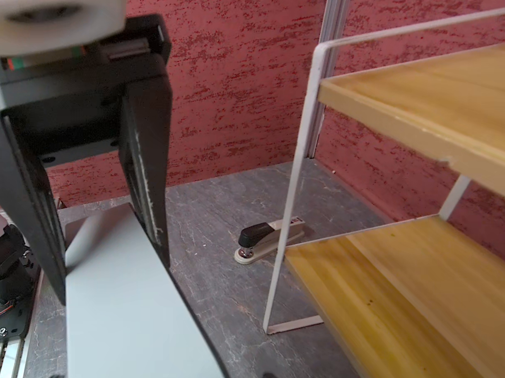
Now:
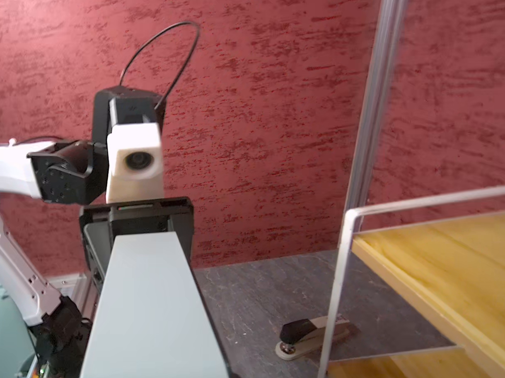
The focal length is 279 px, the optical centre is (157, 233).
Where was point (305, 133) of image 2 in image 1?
[267, 25]
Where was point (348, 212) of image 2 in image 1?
[317, 46]
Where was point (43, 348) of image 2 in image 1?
out of view
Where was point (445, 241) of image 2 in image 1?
[421, 75]
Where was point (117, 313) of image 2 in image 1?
moved
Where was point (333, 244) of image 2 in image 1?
[291, 157]
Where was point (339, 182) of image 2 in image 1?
[300, 87]
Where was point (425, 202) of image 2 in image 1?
[404, 28]
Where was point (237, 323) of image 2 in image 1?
[197, 236]
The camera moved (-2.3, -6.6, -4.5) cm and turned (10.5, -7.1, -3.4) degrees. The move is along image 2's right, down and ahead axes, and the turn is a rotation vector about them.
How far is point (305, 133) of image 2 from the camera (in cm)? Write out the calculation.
Same point in image 1: (267, 25)
Lens distortion: small, but non-square pixels can throw off triangulation
Estimated depth ≈ 69.9 cm
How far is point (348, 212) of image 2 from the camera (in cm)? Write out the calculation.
Same point in image 1: (317, 46)
Lens distortion: small, but non-square pixels can throw off triangulation
Estimated depth ≈ 25.5 cm
